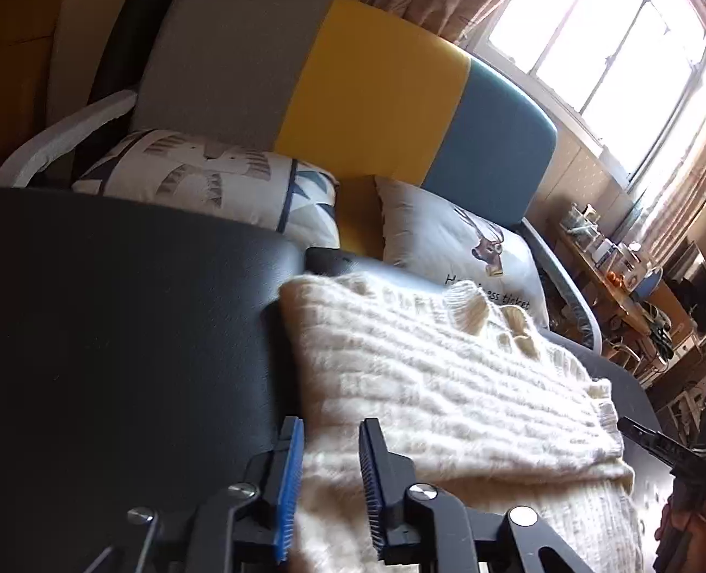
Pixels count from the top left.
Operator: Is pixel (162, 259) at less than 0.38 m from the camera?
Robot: Yes.
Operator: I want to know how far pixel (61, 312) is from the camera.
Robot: 0.167 m.
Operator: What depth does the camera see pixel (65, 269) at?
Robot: 0.192 m.
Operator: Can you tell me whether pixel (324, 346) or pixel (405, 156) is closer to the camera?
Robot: Pixel (324, 346).
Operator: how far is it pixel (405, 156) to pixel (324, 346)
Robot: 0.721 m.
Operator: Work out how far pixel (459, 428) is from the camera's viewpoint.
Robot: 0.190 m.
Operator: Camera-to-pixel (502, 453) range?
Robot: 0.189 m.
